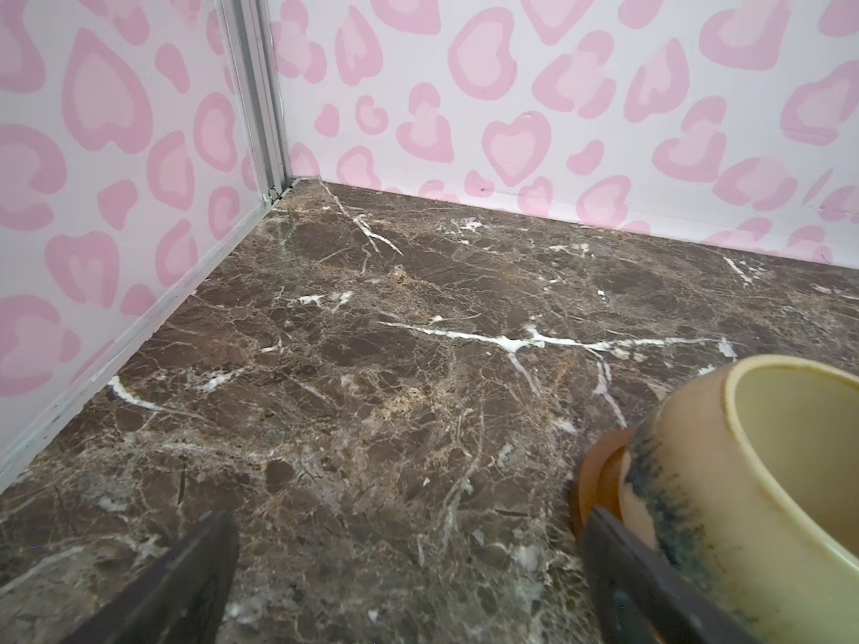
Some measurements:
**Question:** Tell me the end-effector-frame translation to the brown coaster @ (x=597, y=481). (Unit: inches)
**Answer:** Right: 4 in, down: 3 in, forward: 3 in.

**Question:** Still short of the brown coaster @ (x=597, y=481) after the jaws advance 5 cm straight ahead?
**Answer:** Yep.

